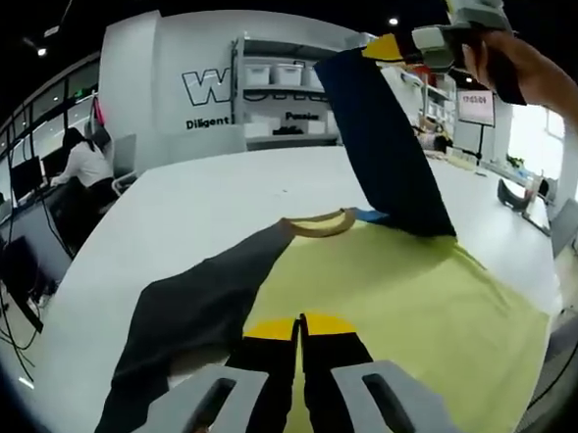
**Question:** How far is the spot at pixel (x=365, y=329) from where the picture was taken? No need to be exact. Don't use digits.
**Answer:** one hundred sixty-two millimetres

**Question:** What's the camera's distance to the spot at pixel (x=136, y=345)? No need to be exact. Don't use digits.
**Answer:** one hundred twenty-four millimetres

**Question:** what depth is the spot at pixel (x=424, y=375) at
No need to be exact. Don't use digits.
**Answer:** one hundred seven millimetres

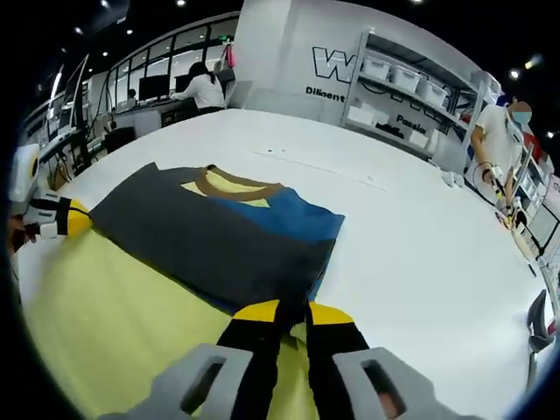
**Question:** How far is the spot at pixel (x=296, y=63) from where the picture was taken? No need to be exact. Don't use digits.
**Answer:** one thousand eight hundred thirty-seven millimetres

**Question:** What's the camera's distance to the spot at pixel (x=360, y=122)? No need to be exact. Don't use digits.
**Answer:** one thousand six hundred thirty-one millimetres

**Question:** what depth is the spot at pixel (x=254, y=297) at
No need to be exact. Don't use digits.
**Answer:** one hundred thirty-two millimetres

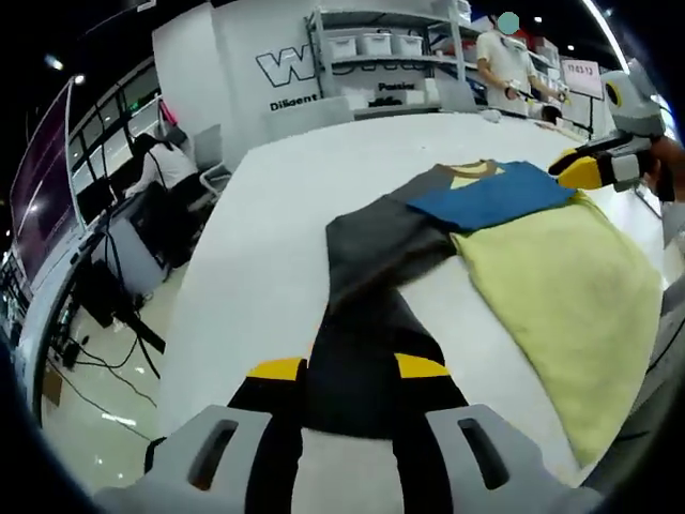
**Question:** How far is the spot at pixel (x=258, y=295) from where the picture was taken? No need to be exact. Don't use digits.
**Answer:** two hundred four millimetres

**Question:** What's the camera's distance to the spot at pixel (x=206, y=178)? No need to be exact. Don't use digits.
**Answer:** one thousand four hundred fifty-nine millimetres

**Question:** what depth is the spot at pixel (x=367, y=149) at
No need to be exact. Don't use digits.
**Answer:** five hundred seven millimetres

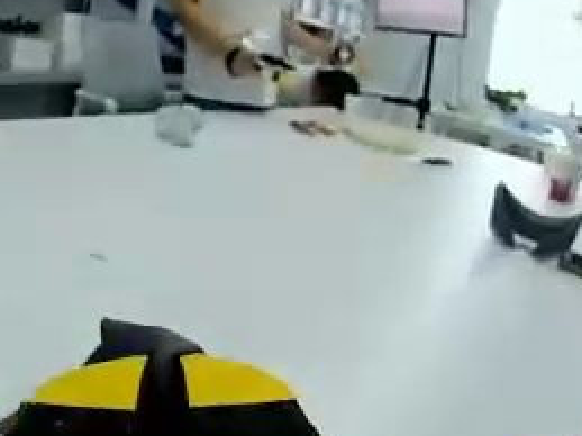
**Question:** How far is the spot at pixel (x=497, y=291) from where the picture was taken? No need to be exact. Don't use digits.
**Answer:** five hundred fifty-eight millimetres

**Question:** What's the camera's distance to the spot at pixel (x=10, y=111)? No need to be exact. Don't use digits.
**Answer:** two thousand two hundred seventy-one millimetres

**Question:** what depth is the spot at pixel (x=439, y=144) at
No need to be exact. Don't use digits.
**Answer:** one thousand six hundred twenty-eight millimetres

